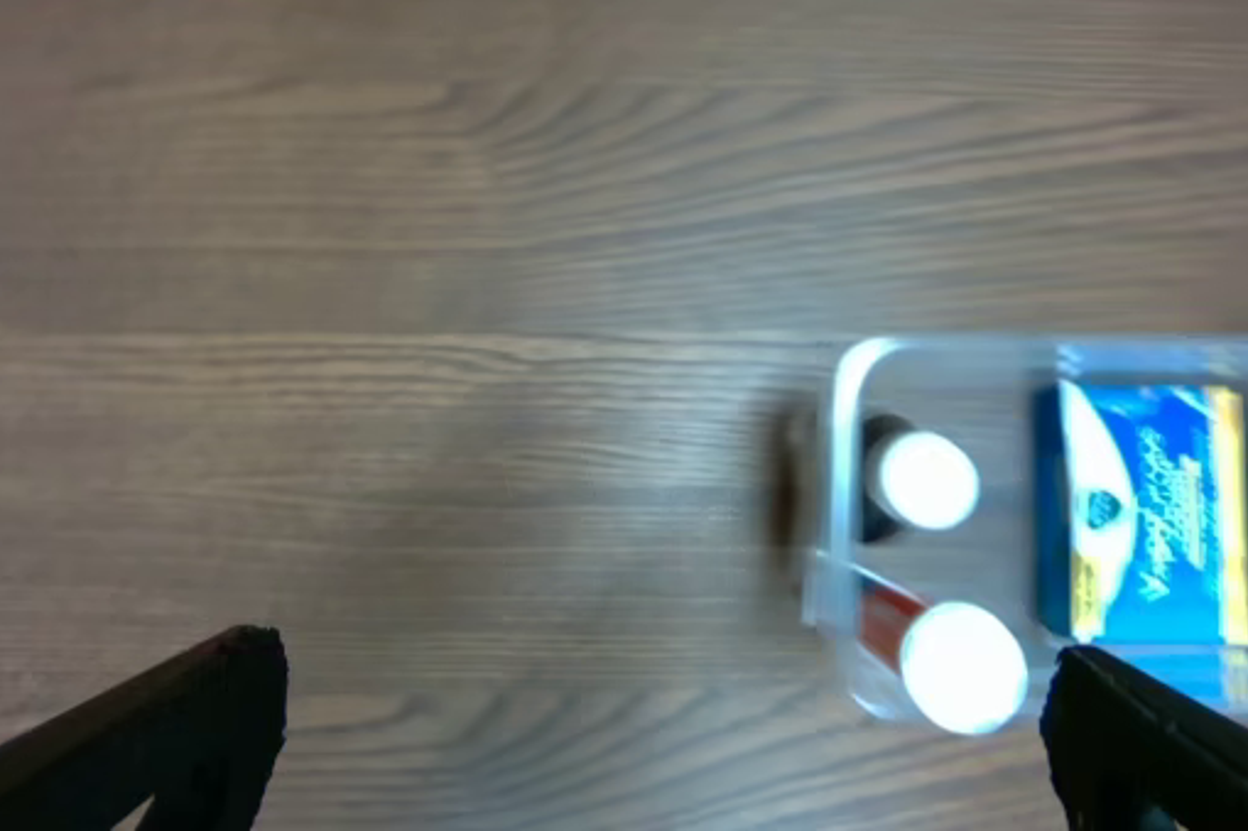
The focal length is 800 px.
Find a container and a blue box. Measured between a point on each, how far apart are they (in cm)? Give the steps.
Container: at (957, 381), depth ≈ 38.1 cm
Blue box: at (1141, 516), depth ≈ 34.6 cm
Gap across the image ≈ 9.0 cm
Depth gap = 38.1 - 34.6 = 3.5 cm
Total distance = sqrt(gap across the image^2 + depth gap^2) = sqrt(9.0^2 + 3.5^2) = 9.7 cm
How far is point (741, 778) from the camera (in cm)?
35.5
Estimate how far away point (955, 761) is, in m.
0.363
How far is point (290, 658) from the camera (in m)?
0.346
